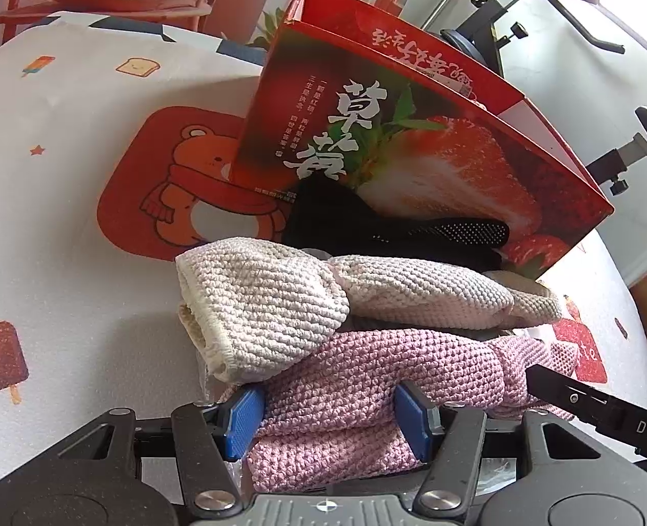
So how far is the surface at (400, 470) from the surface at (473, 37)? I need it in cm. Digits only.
124.4
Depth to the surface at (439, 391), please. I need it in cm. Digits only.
15.7
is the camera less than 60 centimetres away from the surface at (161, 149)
yes
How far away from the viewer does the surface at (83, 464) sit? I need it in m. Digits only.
0.059
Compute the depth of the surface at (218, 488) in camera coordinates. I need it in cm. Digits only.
6.0
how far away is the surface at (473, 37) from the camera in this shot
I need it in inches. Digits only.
38.9
